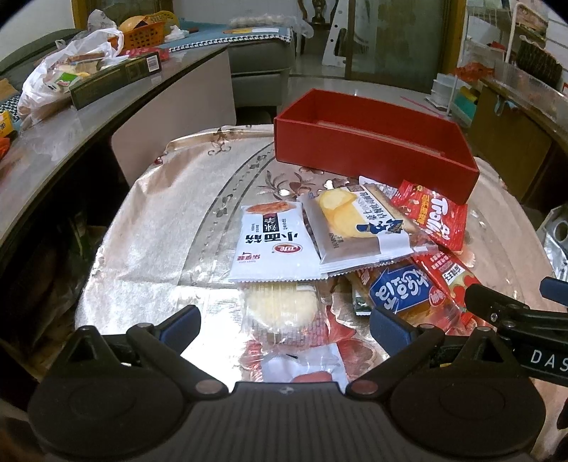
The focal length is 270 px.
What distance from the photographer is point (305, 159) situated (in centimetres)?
35.0

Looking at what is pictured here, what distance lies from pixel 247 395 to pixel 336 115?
49.2 centimetres

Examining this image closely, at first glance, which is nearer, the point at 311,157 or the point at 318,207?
the point at 318,207

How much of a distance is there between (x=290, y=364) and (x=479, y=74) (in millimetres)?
1274

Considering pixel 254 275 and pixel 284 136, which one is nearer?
pixel 254 275

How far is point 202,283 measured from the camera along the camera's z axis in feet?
0.796

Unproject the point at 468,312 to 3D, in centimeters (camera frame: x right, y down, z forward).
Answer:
(17.6, 6.4, 20.5)

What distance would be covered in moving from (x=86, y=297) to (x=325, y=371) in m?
0.244

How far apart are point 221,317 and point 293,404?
0.181 meters

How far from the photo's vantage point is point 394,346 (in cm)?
10.4

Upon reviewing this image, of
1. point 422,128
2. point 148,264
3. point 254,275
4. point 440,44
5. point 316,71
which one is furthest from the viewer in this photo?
point 316,71

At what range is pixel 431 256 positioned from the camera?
0.244m

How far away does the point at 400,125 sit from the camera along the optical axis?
41.0 cm

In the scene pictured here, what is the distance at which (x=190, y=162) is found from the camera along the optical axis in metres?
0.364

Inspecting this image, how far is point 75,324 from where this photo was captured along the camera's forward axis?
0.643 feet

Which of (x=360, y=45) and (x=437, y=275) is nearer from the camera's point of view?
(x=437, y=275)

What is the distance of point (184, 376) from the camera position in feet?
0.206

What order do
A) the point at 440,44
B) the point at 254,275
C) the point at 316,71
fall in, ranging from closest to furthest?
the point at 254,275 → the point at 440,44 → the point at 316,71

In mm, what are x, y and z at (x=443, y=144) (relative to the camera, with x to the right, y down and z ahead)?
(285, -186, 392)

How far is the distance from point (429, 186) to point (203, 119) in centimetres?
49.6

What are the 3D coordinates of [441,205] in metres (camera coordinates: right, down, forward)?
(0.179, -0.048, 0.265)

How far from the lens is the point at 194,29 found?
3.743ft

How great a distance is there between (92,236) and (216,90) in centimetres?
48.8
